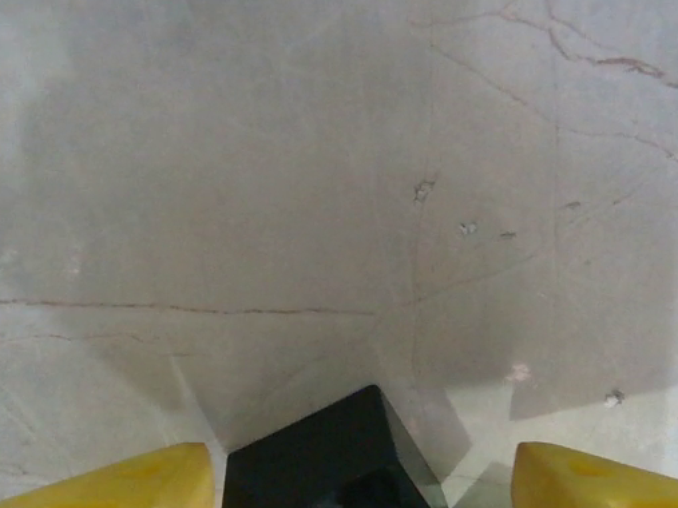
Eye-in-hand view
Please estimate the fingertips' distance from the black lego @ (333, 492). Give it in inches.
0.6 inches.
